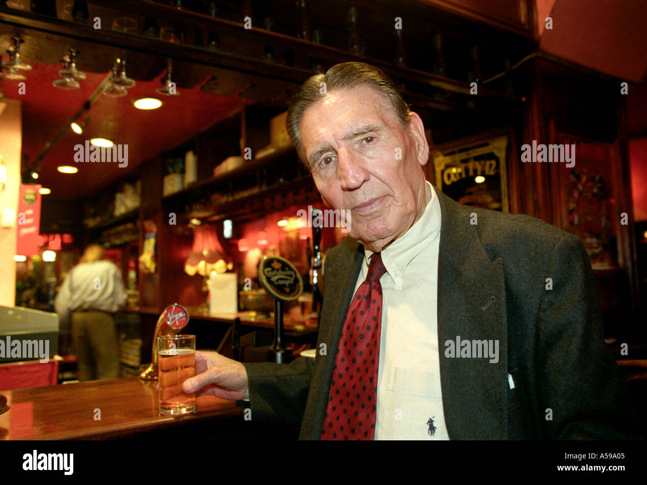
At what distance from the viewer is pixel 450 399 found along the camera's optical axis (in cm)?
108

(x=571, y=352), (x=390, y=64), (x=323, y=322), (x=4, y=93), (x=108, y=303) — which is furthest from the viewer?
(x=108, y=303)

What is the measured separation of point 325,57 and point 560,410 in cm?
188

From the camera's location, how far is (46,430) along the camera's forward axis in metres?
1.27

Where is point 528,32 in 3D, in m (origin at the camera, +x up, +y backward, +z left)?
(1.45, -3.10, -1.41)

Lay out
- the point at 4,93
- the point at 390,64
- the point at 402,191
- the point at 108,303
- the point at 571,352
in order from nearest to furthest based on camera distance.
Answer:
the point at 571,352
the point at 402,191
the point at 390,64
the point at 4,93
the point at 108,303

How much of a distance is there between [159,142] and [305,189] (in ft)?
9.82

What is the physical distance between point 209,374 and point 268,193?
4.07 meters

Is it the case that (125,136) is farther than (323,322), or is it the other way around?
(125,136)

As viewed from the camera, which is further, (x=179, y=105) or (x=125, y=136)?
(x=125, y=136)

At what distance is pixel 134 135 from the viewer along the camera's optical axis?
6408mm

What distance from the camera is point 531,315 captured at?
109 cm

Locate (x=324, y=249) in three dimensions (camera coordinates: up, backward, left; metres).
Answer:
(-0.08, -5.20, -0.01)

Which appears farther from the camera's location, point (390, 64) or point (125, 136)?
point (125, 136)

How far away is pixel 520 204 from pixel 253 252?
4.13m

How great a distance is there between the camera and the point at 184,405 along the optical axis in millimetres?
1469

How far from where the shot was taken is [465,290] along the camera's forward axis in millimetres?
1174

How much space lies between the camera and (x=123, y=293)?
6037 millimetres

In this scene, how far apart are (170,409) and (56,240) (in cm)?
1189

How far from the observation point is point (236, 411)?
1.55 meters

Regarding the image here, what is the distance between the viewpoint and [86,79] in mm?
4521

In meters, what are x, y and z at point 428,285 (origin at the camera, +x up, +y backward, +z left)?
(-0.12, -1.28, -0.30)
